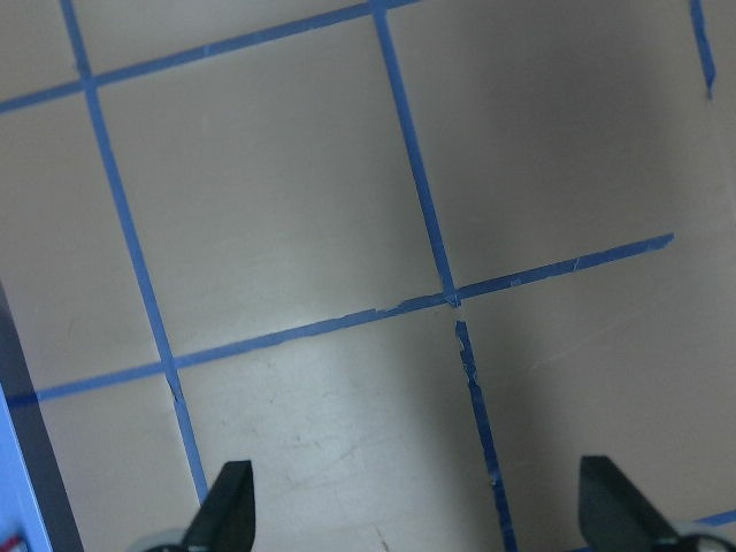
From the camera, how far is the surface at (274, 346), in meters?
0.440

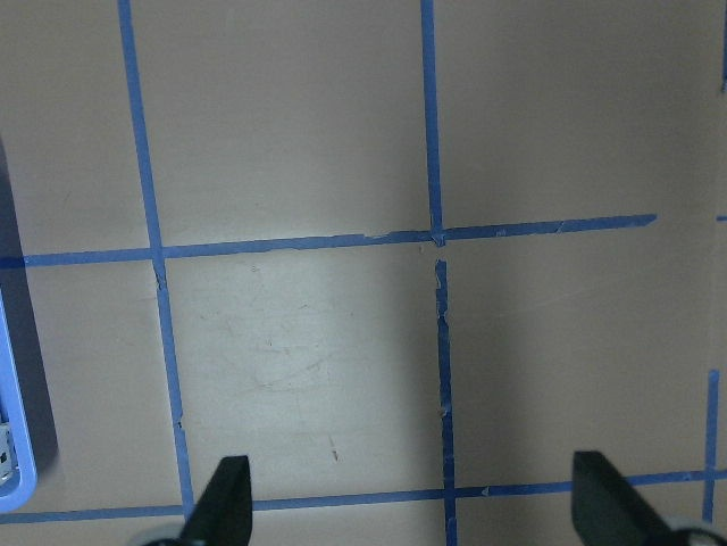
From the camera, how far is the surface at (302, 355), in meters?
0.465

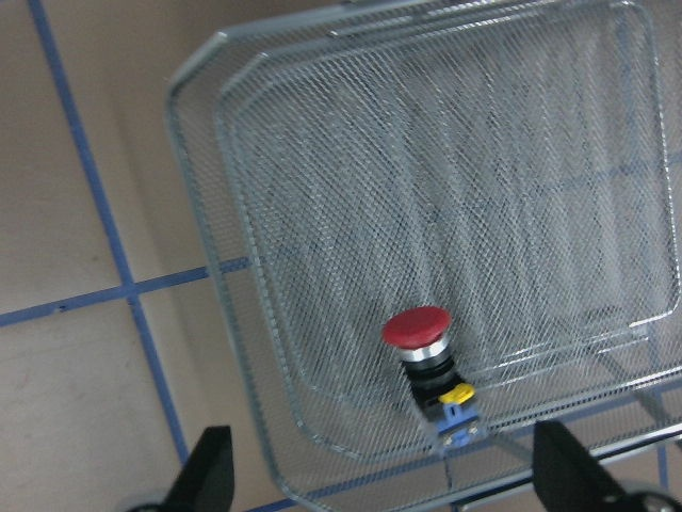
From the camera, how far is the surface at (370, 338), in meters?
0.436

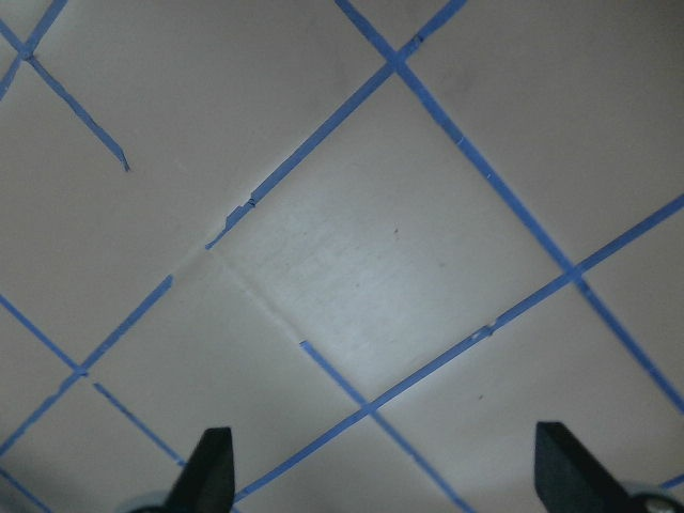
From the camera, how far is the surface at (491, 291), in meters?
0.460

